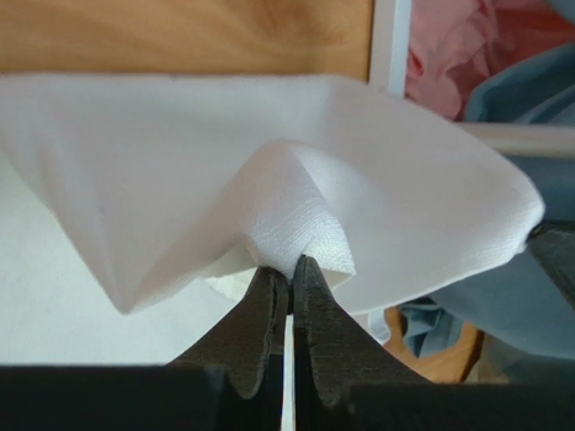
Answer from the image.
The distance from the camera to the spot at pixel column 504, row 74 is 0.503 metres.
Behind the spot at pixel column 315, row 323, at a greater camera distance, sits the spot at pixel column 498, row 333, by 0.348 metres.
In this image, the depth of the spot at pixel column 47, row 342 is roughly 0.264 metres.
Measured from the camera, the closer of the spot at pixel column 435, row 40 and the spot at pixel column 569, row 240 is the spot at pixel column 569, row 240.
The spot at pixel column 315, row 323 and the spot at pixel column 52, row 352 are 0.216 metres apart.
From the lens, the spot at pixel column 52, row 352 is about 0.267 metres away.
